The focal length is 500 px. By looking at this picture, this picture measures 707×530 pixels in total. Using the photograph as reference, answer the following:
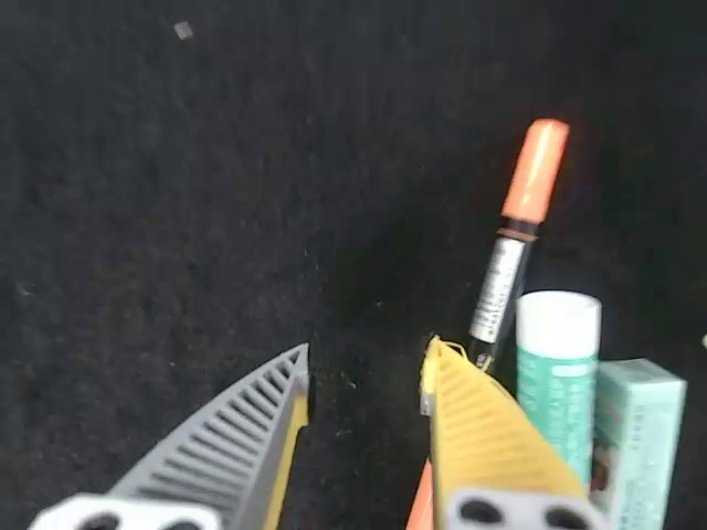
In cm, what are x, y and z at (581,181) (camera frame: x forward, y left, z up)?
(14.3, -6.8, 2.3)

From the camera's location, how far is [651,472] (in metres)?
0.14

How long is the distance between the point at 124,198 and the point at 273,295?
0.05 m

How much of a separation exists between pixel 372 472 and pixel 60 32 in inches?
5.89

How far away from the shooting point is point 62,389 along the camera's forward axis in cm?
14.3

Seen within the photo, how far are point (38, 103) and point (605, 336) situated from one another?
0.17 meters

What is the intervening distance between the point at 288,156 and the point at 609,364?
0.11 meters

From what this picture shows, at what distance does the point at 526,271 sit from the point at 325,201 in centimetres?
6.2

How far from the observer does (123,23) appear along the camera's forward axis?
5.15 inches

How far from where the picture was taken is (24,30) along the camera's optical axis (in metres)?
0.13

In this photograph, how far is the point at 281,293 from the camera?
5.61 inches

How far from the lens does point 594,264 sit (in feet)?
0.48

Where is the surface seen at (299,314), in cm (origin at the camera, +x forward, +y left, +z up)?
(14.4, 1.2, -1.5)

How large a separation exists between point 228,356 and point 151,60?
0.08m

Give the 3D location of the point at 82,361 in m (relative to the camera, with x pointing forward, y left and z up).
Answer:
(0.142, 0.073, -0.028)

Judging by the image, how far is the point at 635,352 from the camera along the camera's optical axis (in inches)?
5.98

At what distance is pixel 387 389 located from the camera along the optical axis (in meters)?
0.15

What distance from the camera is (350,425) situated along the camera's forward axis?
15.0cm
